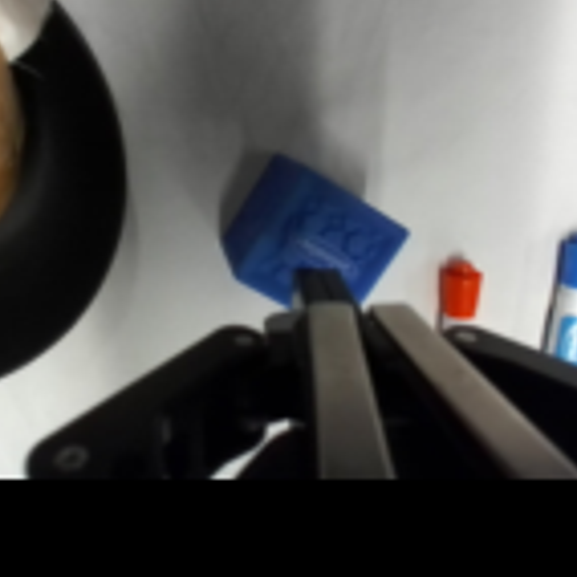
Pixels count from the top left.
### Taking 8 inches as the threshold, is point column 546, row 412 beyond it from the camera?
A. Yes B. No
B.

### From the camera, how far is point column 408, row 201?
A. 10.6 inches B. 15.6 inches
A.

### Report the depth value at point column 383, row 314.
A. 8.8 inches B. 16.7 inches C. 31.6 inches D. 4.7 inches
D.

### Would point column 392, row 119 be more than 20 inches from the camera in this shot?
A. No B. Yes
A.

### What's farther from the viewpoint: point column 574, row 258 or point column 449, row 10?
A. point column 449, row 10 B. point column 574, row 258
B.

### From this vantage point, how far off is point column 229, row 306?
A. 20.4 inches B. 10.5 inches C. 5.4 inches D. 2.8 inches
B.

